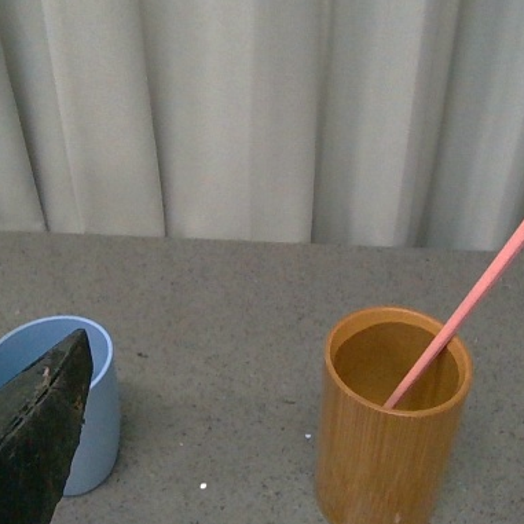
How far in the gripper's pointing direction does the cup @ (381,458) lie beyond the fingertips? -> 11.7 cm
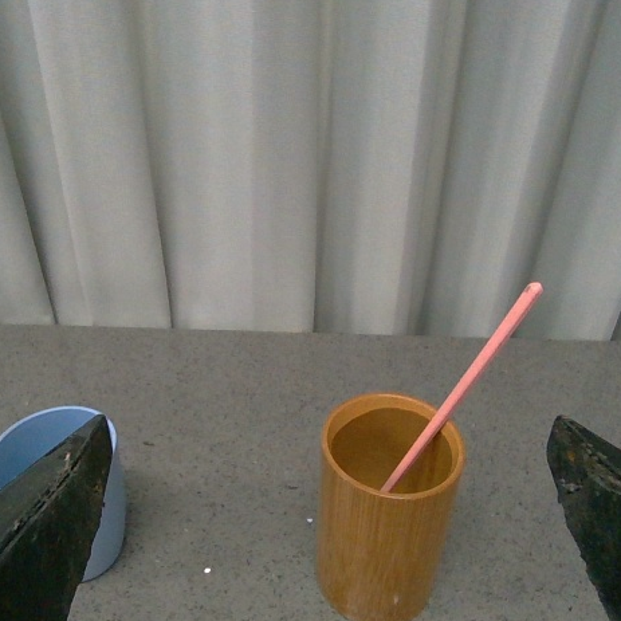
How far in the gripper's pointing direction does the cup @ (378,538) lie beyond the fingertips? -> 11.8 cm
